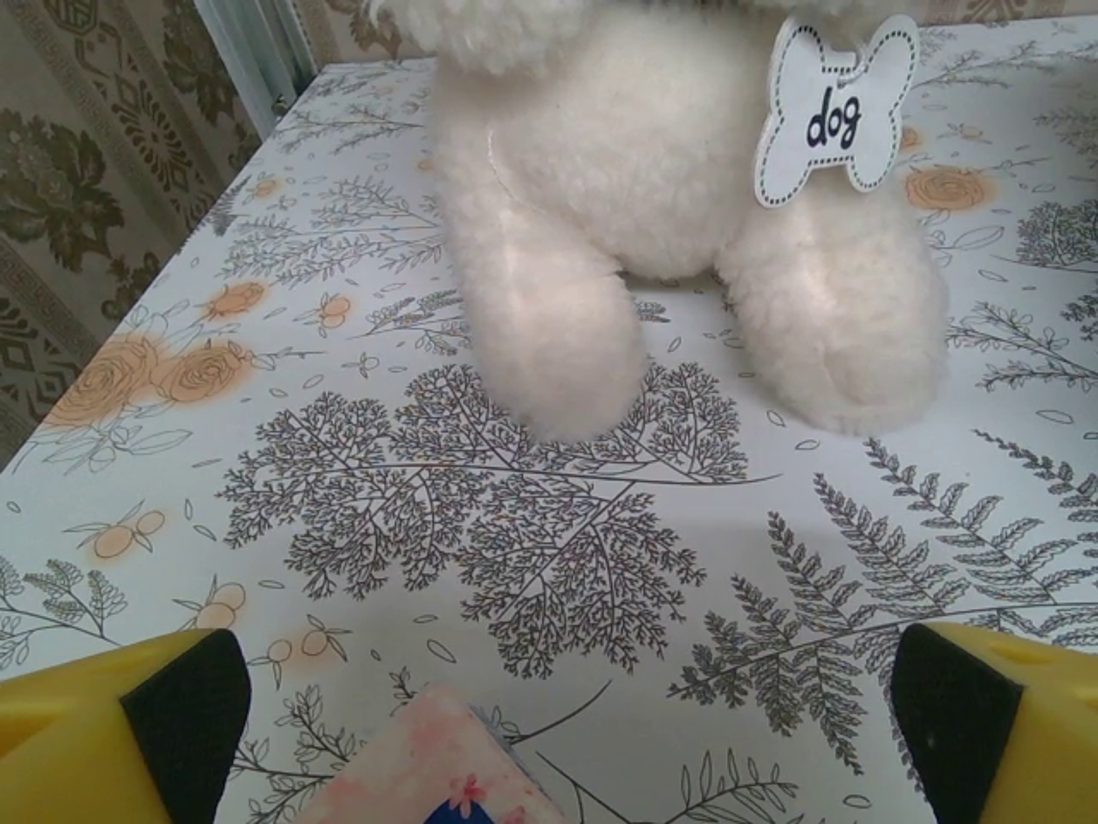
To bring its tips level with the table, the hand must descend 6.4 centimeters.
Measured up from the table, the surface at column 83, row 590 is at 0.0 centimeters.
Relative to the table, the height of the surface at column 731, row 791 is 0.0 centimeters.
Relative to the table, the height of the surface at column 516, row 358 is 2.7 centimeters.
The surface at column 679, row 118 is 9.1 centimeters above the table.
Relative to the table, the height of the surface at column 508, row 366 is 2.5 centimeters.
